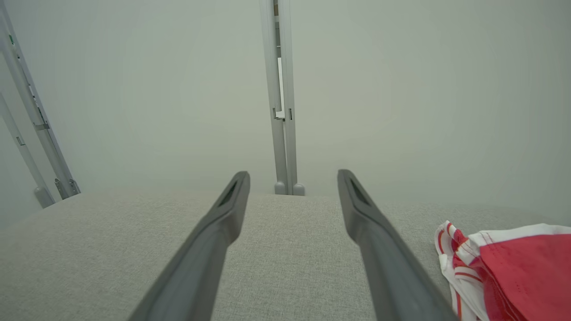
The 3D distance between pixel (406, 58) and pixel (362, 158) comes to 30.2 centimeters.
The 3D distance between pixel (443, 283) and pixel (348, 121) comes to 49.4 centimeters.
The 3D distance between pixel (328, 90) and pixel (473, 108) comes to 39.8 centimeters.
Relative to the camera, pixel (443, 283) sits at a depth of 23.8 centimeters.
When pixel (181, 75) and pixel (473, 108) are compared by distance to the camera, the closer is pixel (473, 108).
